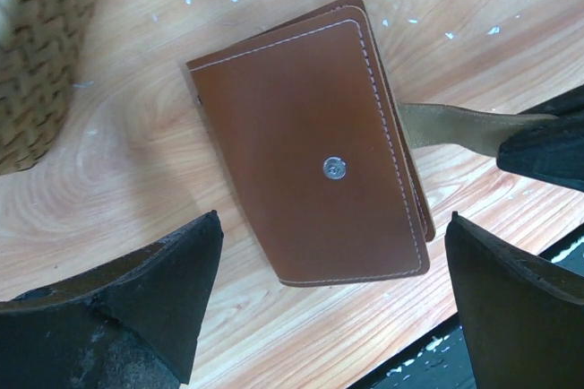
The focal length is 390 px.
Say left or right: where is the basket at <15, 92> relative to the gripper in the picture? Left.
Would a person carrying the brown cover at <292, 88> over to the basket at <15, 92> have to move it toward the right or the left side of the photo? Left.
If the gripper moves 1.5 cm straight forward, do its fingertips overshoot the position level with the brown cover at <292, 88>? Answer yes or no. No.
